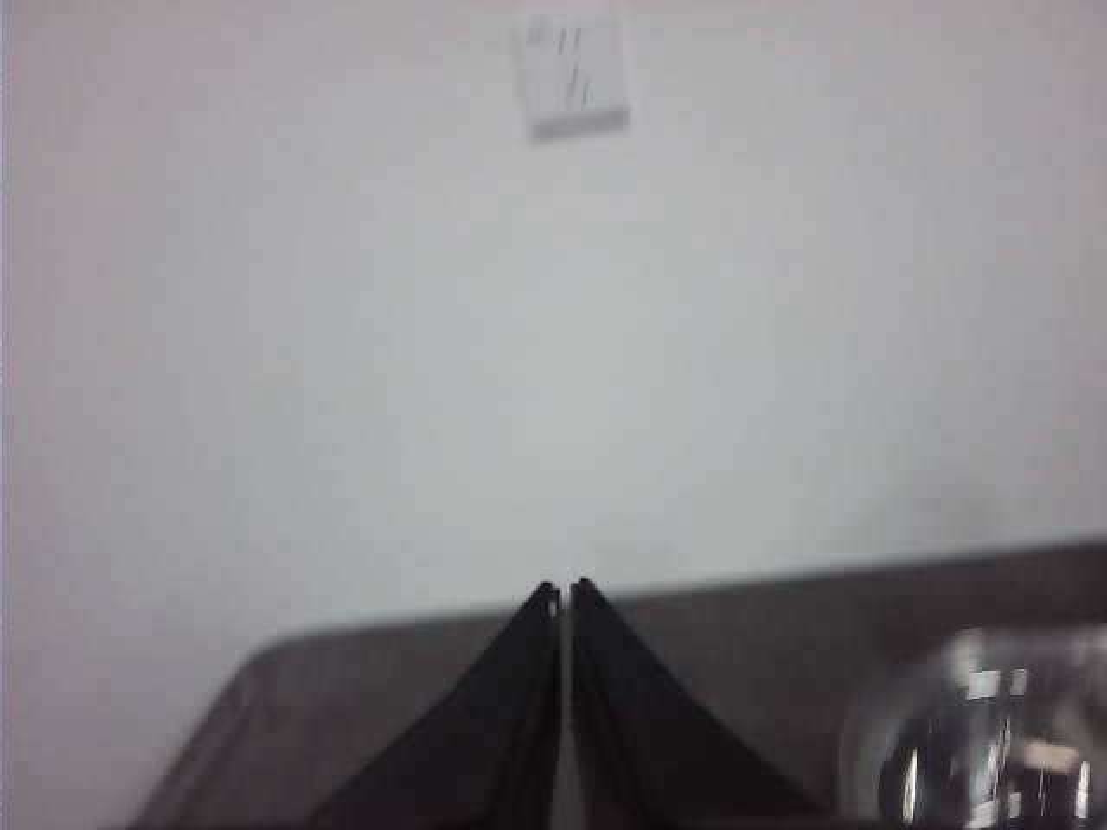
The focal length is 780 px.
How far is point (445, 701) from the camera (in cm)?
8.8
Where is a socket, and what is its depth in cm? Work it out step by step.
Position in the image: (571, 73)
Edges: (515, 79), (625, 65)
Apparent span = √((625 − 515)² + (79 − 65)²) = 111 px
Real span ≈ 10.1 cm
Distance = focal length × real span / apparent span = 780 × 10.1 / 111 = 71.0 cm
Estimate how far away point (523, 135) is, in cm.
72.4
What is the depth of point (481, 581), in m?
0.804
